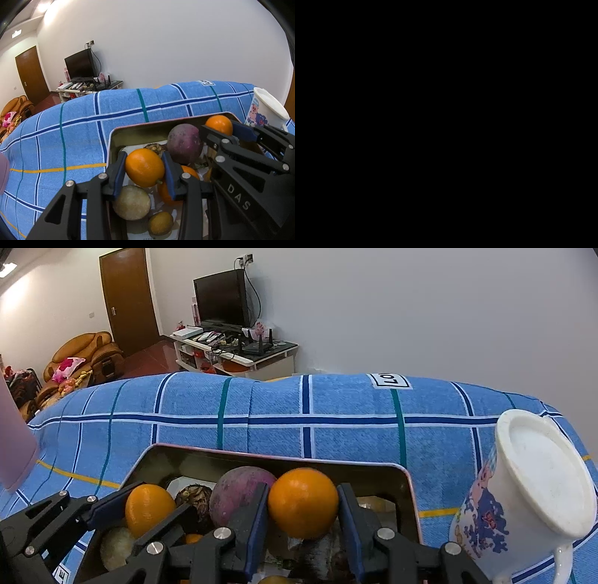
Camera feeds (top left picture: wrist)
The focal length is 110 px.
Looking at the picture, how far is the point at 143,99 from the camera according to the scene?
186mm

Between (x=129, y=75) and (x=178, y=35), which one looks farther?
(x=129, y=75)

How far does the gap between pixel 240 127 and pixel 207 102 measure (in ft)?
0.33

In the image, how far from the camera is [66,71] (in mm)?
1596

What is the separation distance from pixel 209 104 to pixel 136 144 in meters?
0.15

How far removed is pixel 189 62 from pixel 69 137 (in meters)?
1.10

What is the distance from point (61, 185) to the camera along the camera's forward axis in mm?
125

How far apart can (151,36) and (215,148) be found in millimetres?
1192

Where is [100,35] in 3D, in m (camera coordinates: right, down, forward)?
(-0.568, -1.178, 1.025)

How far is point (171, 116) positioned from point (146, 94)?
0.06 metres

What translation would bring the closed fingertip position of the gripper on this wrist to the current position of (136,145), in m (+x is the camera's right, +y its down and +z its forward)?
(-0.011, -0.006, 0.043)

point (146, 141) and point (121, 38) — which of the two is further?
point (121, 38)

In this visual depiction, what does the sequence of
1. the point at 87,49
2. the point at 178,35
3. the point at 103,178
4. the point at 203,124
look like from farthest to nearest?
1. the point at 87,49
2. the point at 178,35
3. the point at 203,124
4. the point at 103,178

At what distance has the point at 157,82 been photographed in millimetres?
1183

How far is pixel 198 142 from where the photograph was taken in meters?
0.12

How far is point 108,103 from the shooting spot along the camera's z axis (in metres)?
0.18

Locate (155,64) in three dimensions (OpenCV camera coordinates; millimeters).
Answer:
(113, -646, 1057)

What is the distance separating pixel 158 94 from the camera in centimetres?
18.8

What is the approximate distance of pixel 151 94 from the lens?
189 millimetres

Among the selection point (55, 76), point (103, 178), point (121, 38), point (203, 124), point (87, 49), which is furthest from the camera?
point (55, 76)

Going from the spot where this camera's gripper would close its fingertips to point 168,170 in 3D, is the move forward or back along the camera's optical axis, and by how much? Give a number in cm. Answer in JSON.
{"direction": "back", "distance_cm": 4.3}

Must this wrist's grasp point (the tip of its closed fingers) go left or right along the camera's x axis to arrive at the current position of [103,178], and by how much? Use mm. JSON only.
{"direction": "left", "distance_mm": 29}

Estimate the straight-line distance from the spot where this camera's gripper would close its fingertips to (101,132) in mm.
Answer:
85

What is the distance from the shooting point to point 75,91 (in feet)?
4.50

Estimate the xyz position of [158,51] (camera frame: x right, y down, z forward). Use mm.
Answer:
(137, -749, 943)

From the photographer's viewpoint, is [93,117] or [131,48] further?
[131,48]

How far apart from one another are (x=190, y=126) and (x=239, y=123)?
0.218ft
